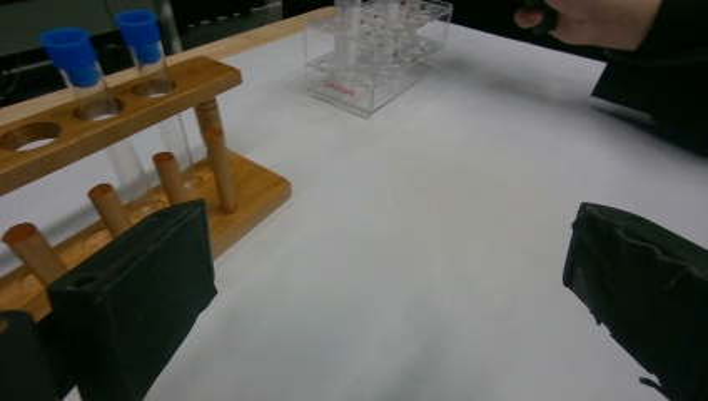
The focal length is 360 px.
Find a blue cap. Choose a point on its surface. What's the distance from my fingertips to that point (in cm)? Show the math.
Where the fingertips would meet: at (384, 225), depth ≈ 11.4 cm
Blue cap: at (65, 40), depth ≈ 14.8 cm
Ahead = object depth - fingertip depth = 14.8 - 11.4 = 3.4 cm
Right of the fingertips ≈ -12.8 cm
Down from the fingertips ≈ -7.3 cm
Distance = √(ahead² + right² + down²) = √(3.4² + (-12.8)² + (-7.3)²) = 15.1 cm
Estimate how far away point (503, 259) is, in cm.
23.0
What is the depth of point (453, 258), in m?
0.23
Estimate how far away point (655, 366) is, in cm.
6.4
